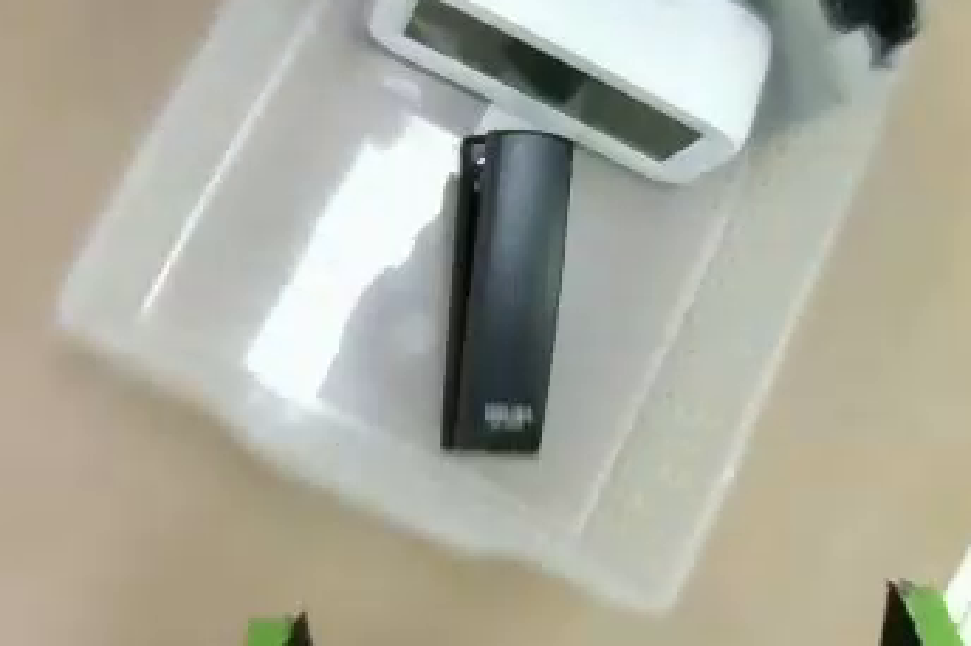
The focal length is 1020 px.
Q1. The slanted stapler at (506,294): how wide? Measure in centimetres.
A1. The width across the slanted stapler at (506,294) works out to 3.9 centimetres.

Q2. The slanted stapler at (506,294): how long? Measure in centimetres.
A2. Along its longest axis, the slanted stapler at (506,294) measures 11.3 centimetres.

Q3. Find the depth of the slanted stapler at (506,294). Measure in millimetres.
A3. The camera sees the slanted stapler at (506,294) at a depth of 353 millimetres.

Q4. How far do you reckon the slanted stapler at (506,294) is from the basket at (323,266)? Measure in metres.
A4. The Euclidean distance from the slanted stapler at (506,294) to the basket at (323,266) measures 0.071 metres.

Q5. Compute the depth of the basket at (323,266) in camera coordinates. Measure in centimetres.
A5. The basket at (323,266) has a depth from the camera of 37.1 centimetres.

